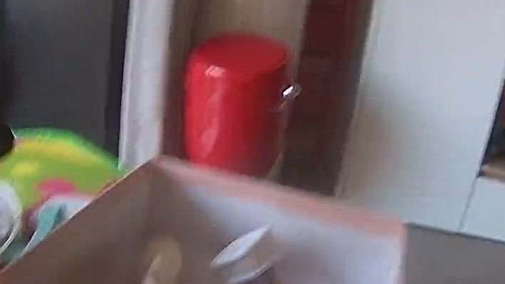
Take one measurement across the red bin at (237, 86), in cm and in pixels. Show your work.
Real size ≈ 23.4 cm
Edge pixels: (185, 92), (283, 111)
Size in pixels = √((283 − 185)² + (111 − 92)²) = 100 px
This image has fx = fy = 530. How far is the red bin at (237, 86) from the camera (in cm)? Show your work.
Depth = focal length × real size ÷ size in pixels = 530 × 23.4 ÷ 100 = 124.0 cm
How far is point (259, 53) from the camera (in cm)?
123.0
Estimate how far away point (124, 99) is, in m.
1.26
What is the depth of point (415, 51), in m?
1.53
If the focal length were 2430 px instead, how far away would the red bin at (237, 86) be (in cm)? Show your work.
Depth = focal length × real size ÷ size in pixels = 2430 × 23.4 ÷ 100 = 568.6 cm
